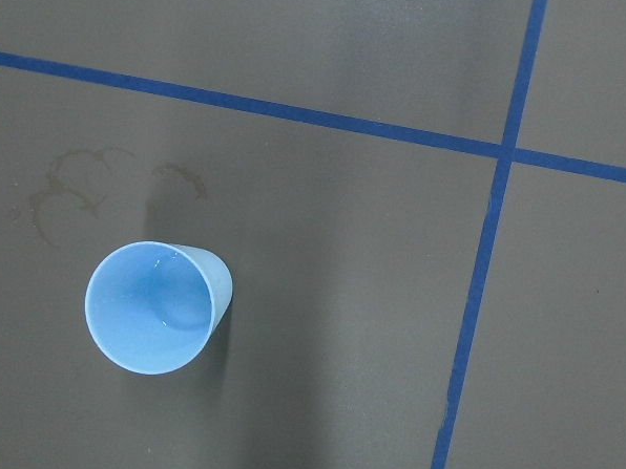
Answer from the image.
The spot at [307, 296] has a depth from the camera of 356 millimetres.
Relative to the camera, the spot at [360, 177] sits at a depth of 348 millimetres.
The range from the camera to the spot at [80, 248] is 369 millimetres.
